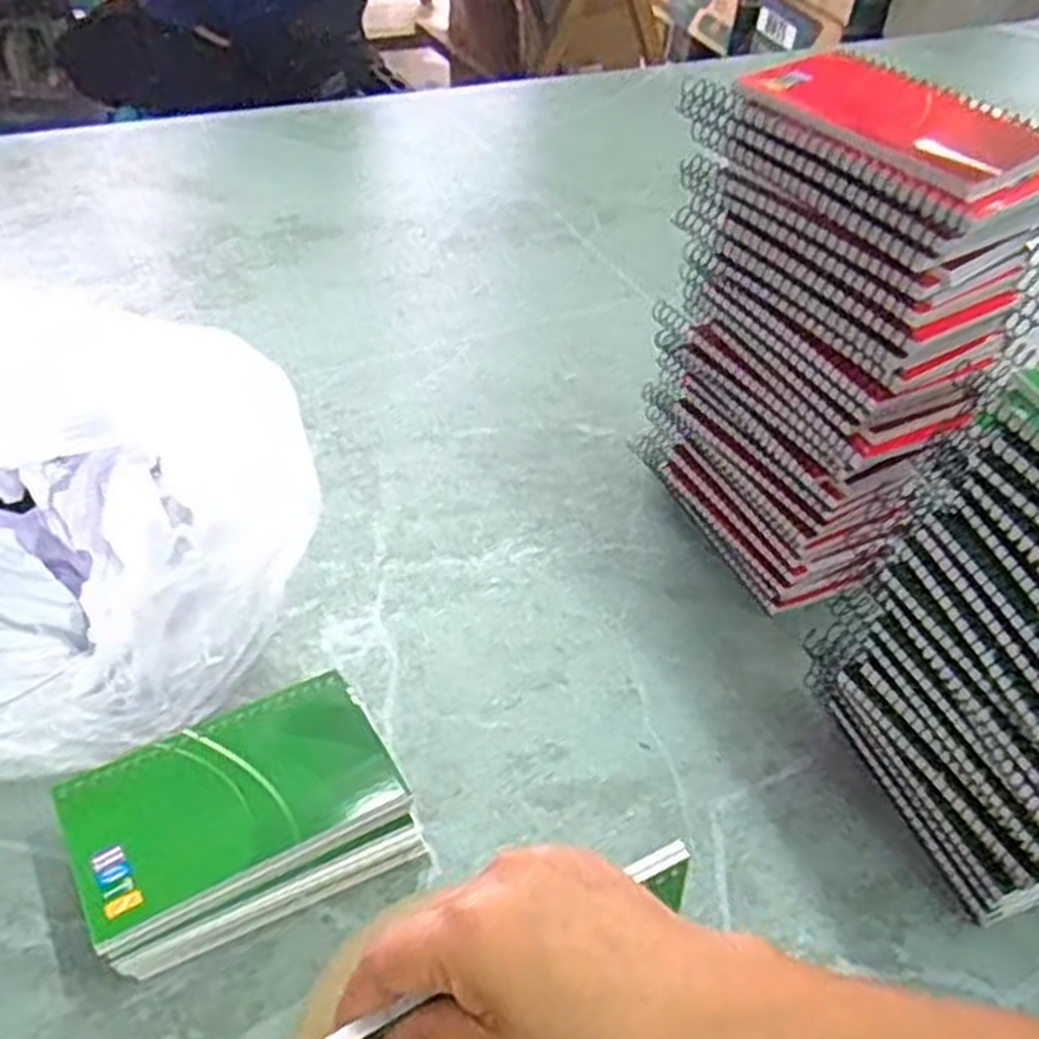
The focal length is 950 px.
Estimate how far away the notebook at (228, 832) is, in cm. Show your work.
Edge pixels: (72, 878), (378, 733)
True span ≈ 15.0 cm
Span in the image = √((378 − 72)² + (878 − 733)²) = 339 px
Distance = focal length × true span / span in the image = 950 × 15.0 / 339 = 42.0 cm
